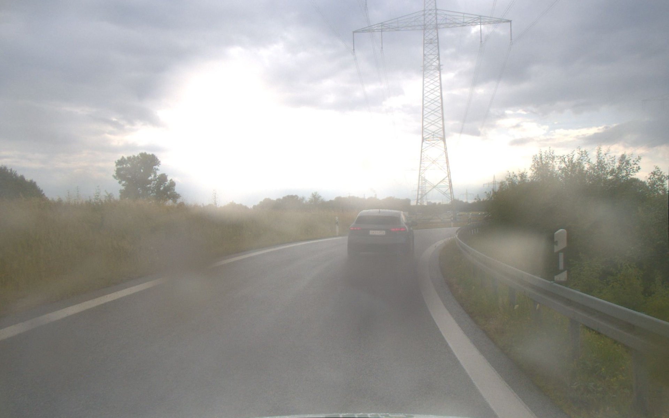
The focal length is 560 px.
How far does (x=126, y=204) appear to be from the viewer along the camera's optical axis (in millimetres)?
25690

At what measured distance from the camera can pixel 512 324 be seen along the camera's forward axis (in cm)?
744

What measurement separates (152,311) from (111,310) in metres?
0.58

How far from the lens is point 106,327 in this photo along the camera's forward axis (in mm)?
6868

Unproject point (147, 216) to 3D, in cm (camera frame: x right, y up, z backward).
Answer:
(-872, -49, -2554)

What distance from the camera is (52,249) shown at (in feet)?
52.8

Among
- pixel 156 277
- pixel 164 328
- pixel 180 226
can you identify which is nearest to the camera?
pixel 164 328

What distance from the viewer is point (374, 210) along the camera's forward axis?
14.5 meters

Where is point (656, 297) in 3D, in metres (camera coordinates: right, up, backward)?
(6.29, -1.73, -11.18)

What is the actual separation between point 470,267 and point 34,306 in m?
9.46

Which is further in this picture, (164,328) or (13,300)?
(13,300)

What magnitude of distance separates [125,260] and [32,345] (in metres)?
12.4

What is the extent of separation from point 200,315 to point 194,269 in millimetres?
5672

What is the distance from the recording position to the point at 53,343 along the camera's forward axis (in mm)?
6089

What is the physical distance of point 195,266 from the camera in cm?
1399

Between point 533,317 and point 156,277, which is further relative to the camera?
point 156,277

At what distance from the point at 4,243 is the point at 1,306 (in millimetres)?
6474

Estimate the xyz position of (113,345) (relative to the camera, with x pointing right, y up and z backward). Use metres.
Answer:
(-2.43, -1.43, -6.02)

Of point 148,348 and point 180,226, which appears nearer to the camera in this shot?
point 148,348

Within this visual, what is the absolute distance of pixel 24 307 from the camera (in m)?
8.32

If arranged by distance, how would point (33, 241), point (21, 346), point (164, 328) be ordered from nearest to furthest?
1. point (21, 346)
2. point (164, 328)
3. point (33, 241)

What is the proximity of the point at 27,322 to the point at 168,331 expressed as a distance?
5.91ft

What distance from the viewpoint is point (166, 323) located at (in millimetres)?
7316
